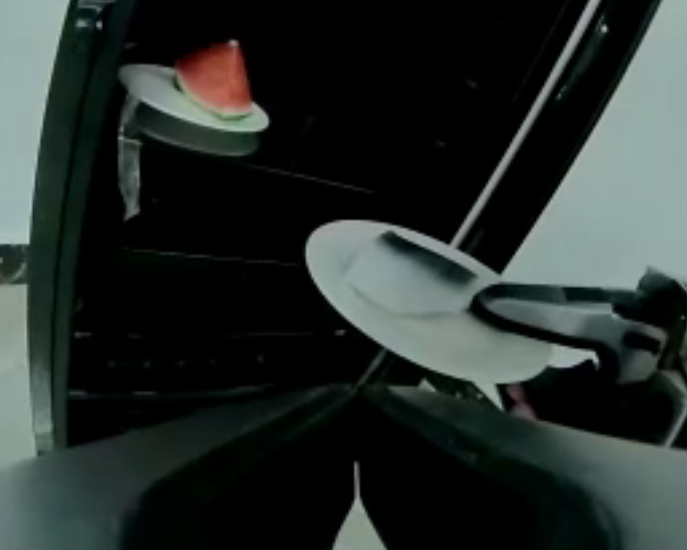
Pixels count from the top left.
Q: How far are the spot at (x=618, y=154) and the spot at (x=626, y=331) from each other? Give it in millimeters.
A: 373 mm.
Q: Could you work out the distance between the spot at (x=368, y=269) and the spot at (x=500, y=317)? Give it in millimeters.
A: 83 mm.
Q: Compute the depth of the spot at (x=379, y=374) in camera coordinates. Give it in millimeters.
A: 495 mm.
Q: From where this photo was taken, how far away is the spot at (x=368, y=269)? Give it in millimeters.
A: 223 mm.
